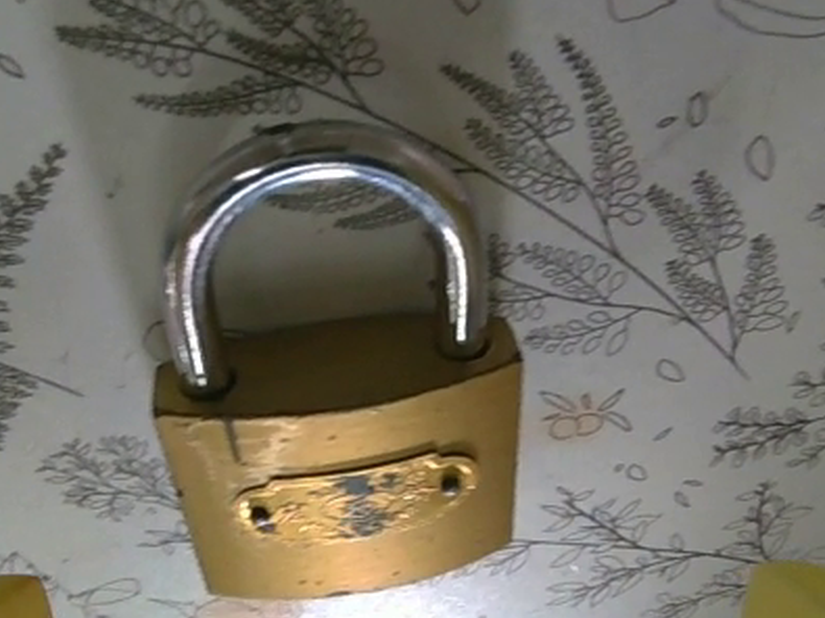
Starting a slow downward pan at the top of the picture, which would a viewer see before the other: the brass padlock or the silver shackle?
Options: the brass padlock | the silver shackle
the silver shackle
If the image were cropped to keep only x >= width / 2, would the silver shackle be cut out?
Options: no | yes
yes
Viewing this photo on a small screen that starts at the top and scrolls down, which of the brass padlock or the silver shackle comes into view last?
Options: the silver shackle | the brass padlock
the brass padlock
